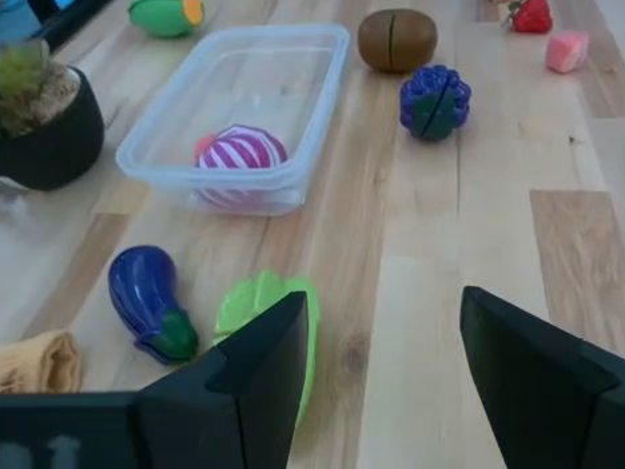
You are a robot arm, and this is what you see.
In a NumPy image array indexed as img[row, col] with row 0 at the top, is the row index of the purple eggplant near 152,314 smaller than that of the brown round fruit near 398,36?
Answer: No.
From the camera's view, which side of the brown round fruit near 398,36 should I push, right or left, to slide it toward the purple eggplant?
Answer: Right.
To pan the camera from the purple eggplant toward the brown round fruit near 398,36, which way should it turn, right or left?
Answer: Right.
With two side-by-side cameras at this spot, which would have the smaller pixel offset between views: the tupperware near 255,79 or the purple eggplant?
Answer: The tupperware.
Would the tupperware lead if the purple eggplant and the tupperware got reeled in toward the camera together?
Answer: No.
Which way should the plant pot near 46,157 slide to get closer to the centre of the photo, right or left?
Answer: Right.
